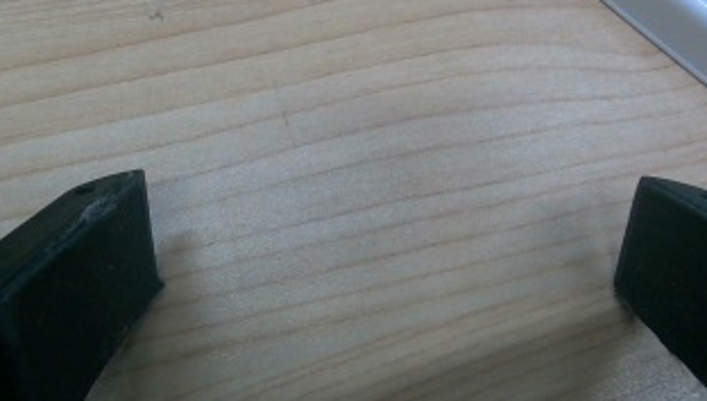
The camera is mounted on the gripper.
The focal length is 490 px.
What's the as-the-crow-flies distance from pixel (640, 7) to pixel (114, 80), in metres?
0.131 m
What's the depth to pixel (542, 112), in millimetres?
114 mm
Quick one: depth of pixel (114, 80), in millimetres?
114 mm
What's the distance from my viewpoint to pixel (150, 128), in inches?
4.3 in
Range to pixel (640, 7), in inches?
4.8 in
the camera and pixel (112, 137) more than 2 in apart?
Yep
